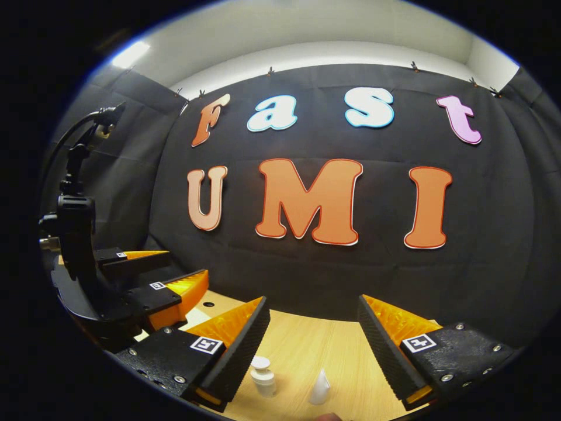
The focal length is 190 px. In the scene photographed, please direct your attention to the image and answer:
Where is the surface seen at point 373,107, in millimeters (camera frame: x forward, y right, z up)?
(539, 322, 439)

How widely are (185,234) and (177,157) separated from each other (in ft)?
1.710

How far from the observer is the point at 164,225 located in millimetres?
953

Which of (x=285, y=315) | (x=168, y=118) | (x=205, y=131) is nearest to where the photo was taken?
(x=285, y=315)

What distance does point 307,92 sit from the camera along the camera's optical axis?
0.666 m

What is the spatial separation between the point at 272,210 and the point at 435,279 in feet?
2.165

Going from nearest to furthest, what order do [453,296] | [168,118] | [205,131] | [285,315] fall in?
1. [453,296]
2. [285,315]
3. [205,131]
4. [168,118]

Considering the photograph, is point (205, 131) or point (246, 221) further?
point (205, 131)

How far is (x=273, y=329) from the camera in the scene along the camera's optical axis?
1.886 ft

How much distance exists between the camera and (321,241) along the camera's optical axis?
600 mm

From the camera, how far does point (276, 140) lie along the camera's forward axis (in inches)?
27.45

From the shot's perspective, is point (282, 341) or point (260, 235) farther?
point (260, 235)

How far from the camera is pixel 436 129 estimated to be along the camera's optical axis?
441 mm

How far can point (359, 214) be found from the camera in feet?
1.816

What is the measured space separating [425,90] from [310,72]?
21.19 inches

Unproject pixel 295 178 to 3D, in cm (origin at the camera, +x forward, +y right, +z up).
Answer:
(64.3, 5.0, 12.7)

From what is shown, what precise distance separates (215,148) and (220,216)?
37.3 centimetres

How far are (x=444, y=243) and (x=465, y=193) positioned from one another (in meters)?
0.217

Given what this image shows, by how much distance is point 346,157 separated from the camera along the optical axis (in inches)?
22.76

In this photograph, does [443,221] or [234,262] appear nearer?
[443,221]

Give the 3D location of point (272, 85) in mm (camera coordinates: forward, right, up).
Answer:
(757, -72, 712)

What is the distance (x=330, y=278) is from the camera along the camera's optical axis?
1.970 ft

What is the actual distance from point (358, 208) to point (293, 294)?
0.445 metres
